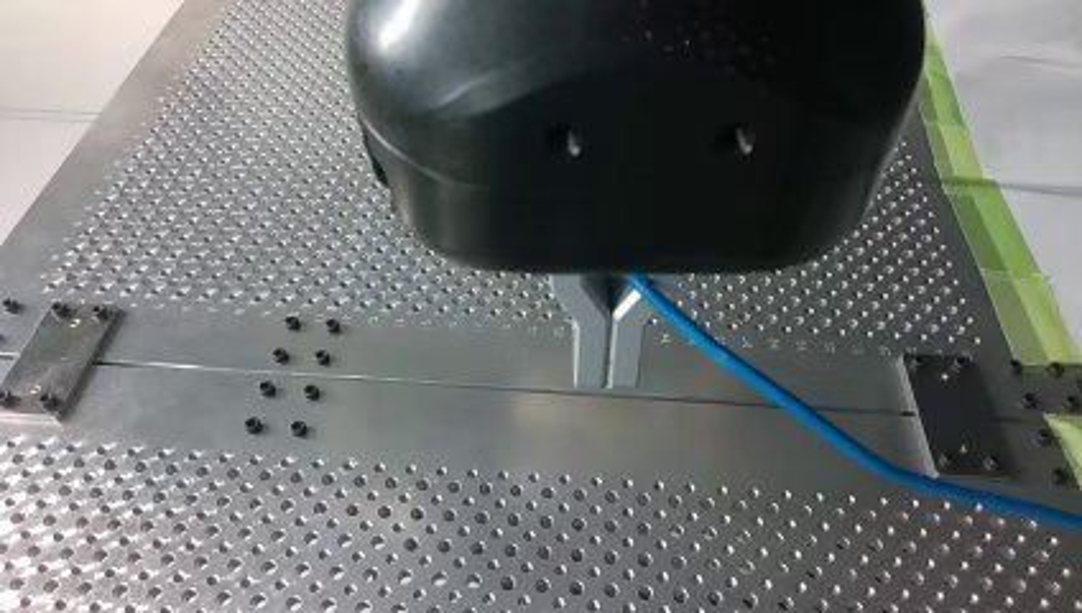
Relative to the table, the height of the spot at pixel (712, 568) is 0 mm.
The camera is 439 mm above the table.
